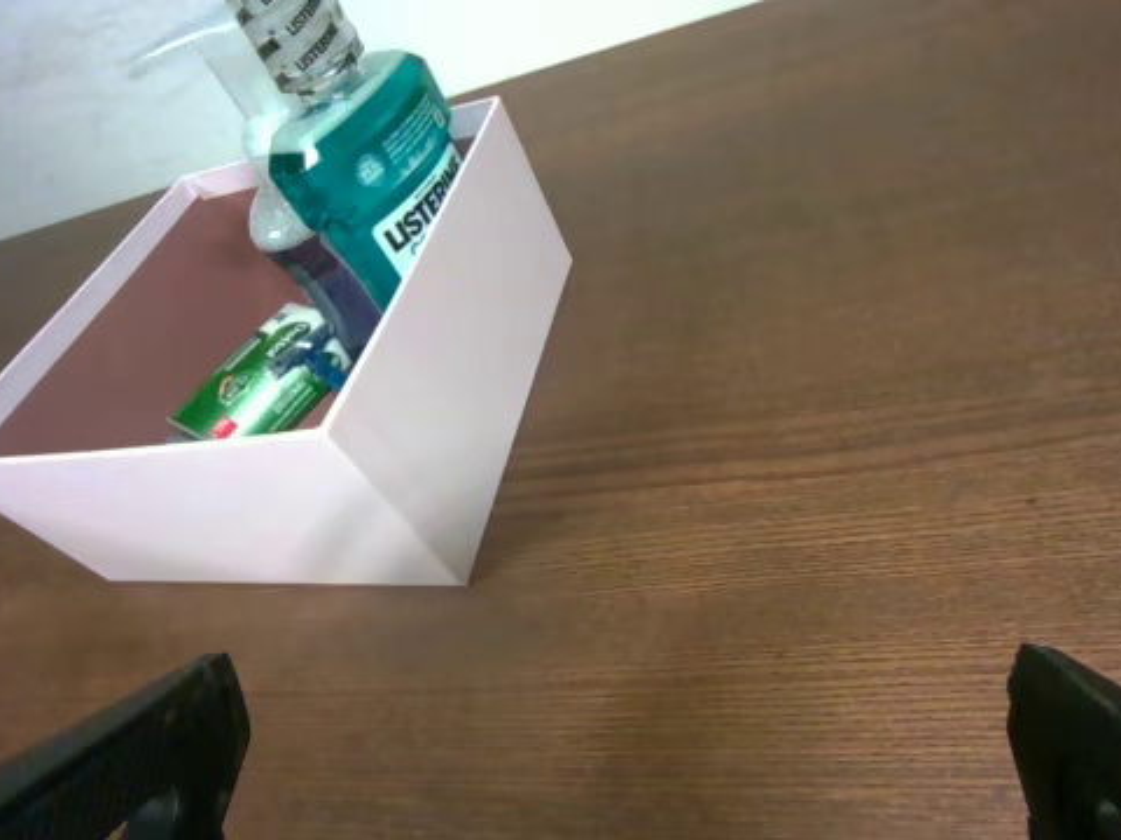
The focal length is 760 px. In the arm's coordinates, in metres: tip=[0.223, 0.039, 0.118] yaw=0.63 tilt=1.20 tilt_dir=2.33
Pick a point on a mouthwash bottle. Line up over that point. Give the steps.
Mouthwash bottle: at (363, 164)
Where the gripper would land: below the image
Gap right in the image: about -0.096 m
Gap up in the image: about 0.208 m
Image right, in the arm's axes = (cos(yaw), sin(yaw)) = (cos(0.63), sin(0.63)) = (0.808, 0.589)
Image up, in the arm's axes = (-sin(yaw), cos(yaw)) = (-0.589, 0.808)
Move = gap right * image right + gap up * image up = -0.096 * (0.808, 0.589) + 0.208 * (-0.589, 0.808) = (-0.200, 0.112) m
Goal = tip + move = (0.223, 0.039) + (-0.200, 0.112) = (0.023, 0.151) m
Distance to move = sqrt((-0.200)^2 + 0.112^2) = 0.229 m
Lined up already (within 0.02 m)? 0.229 >= 0.02, so no
